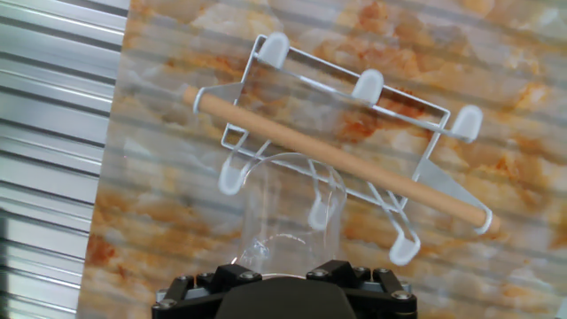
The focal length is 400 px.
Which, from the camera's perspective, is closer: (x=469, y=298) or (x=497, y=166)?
(x=497, y=166)

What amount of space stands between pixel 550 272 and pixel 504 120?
0.684 feet

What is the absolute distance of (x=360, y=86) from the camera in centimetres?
30.4

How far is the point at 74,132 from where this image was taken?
496mm

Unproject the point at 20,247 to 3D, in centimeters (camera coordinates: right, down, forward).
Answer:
(-35.6, 11.0, 53.5)

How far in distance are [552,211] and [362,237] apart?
0.231 meters

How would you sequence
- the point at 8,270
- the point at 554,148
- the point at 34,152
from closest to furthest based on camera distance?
the point at 554,148 < the point at 34,152 < the point at 8,270

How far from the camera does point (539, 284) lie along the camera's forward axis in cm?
51.1

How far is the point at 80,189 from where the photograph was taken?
51.3cm

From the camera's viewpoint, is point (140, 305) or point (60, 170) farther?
point (140, 305)

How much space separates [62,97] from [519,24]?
0.536m

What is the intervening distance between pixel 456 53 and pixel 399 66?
6.4 centimetres

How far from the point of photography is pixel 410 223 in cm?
50.2

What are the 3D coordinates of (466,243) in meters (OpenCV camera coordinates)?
(0.225, 0.098, 0.503)

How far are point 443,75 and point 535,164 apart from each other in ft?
0.510

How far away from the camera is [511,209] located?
0.491 metres

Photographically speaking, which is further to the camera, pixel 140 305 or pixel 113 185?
pixel 140 305

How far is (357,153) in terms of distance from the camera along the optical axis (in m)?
0.484

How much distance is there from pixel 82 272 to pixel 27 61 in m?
0.277

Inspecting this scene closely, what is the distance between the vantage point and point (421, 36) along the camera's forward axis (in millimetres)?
450

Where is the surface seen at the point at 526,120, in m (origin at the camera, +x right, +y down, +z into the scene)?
(0.278, -0.051, 0.466)

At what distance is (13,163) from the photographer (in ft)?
1.670

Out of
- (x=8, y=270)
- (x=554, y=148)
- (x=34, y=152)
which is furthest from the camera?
(x=8, y=270)
